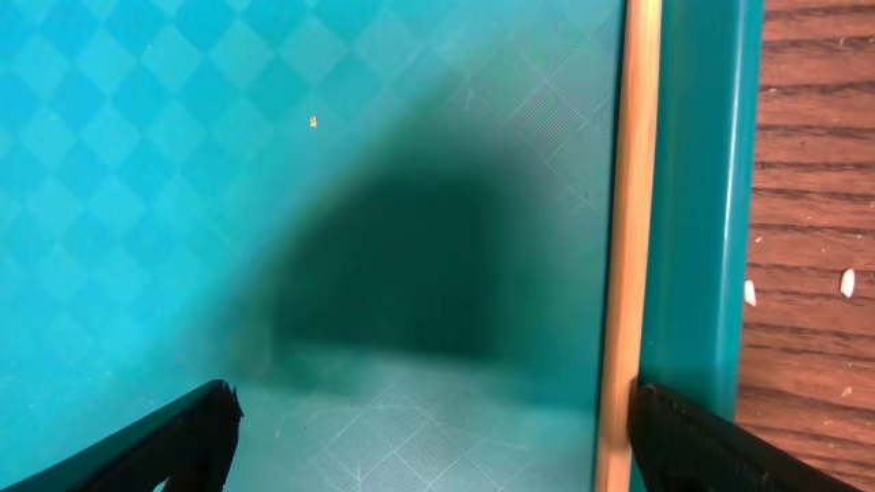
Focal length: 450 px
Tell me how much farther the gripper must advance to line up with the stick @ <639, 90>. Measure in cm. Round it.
Approximately 3 cm.

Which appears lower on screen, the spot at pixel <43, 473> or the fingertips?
The spot at pixel <43, 473> is lower in the picture.

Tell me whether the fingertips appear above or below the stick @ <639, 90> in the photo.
The fingertips appear below the stick @ <639, 90> in the photo.

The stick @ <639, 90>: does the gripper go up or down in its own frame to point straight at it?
Move up.

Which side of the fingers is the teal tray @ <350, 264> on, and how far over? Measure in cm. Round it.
That's 2 cm left.

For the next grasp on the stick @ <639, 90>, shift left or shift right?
Right, I think.

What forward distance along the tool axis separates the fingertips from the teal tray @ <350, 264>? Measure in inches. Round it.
1 in.

